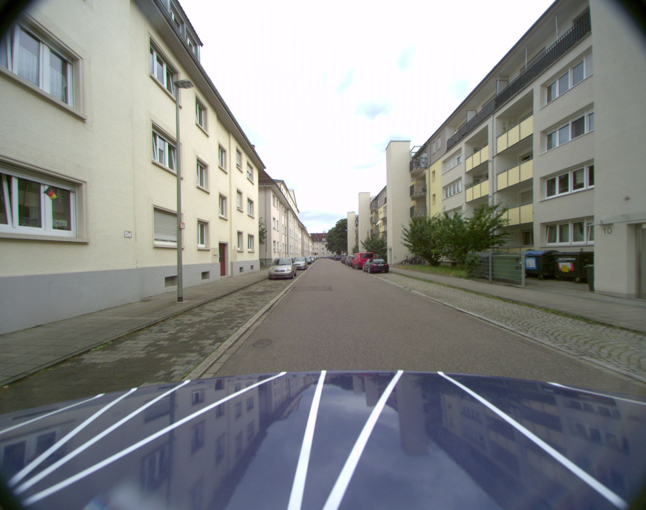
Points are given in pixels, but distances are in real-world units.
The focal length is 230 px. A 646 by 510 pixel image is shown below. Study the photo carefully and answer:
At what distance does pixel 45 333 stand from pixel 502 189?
76.5 feet

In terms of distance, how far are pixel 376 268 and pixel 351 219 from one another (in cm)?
6013

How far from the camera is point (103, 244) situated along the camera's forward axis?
20.3 feet

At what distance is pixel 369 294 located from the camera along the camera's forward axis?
9.59 m

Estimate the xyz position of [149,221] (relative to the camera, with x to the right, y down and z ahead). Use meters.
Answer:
(-6.24, -1.29, 8.10)

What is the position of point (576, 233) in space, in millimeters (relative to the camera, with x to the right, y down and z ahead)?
(13694, -1317, 12322)

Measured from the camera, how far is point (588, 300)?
7.48 m

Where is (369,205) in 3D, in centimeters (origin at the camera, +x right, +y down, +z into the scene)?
(1075, -1223, 5349)

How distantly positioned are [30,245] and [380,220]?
50950 millimetres

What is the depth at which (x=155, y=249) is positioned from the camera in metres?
8.26

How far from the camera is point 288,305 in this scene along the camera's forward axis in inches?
304

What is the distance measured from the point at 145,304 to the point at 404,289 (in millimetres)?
10612

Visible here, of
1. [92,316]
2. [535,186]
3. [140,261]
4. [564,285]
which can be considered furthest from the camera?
[535,186]

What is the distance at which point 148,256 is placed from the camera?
804 cm

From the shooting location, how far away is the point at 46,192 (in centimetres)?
503

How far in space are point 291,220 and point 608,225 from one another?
4051cm

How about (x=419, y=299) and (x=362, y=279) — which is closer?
(x=419, y=299)

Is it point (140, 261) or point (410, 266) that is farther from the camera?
point (410, 266)

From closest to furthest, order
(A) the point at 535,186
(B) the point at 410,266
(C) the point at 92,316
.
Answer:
(C) the point at 92,316 → (A) the point at 535,186 → (B) the point at 410,266

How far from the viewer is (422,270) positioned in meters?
18.4

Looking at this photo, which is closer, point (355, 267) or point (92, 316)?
point (92, 316)

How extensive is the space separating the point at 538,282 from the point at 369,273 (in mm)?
11100

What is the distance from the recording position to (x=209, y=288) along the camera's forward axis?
11.0 metres
